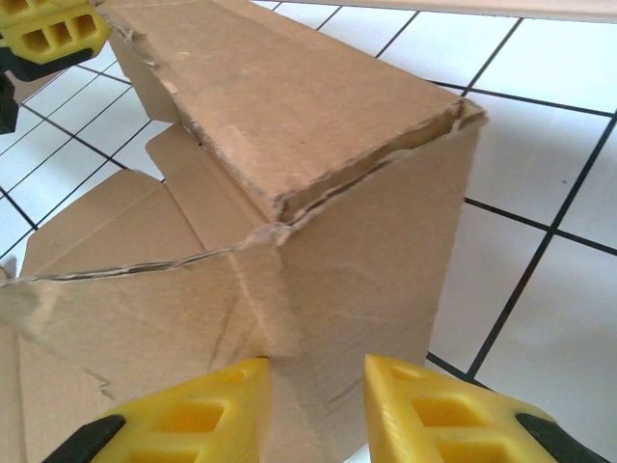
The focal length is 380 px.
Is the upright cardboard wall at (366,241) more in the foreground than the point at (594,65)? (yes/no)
Yes
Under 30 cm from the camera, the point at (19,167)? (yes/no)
No
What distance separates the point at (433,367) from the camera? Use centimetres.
19.6 cm
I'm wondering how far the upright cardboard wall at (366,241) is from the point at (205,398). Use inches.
1.7 in
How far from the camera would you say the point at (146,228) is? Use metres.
0.326 m
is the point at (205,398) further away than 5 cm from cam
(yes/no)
Yes
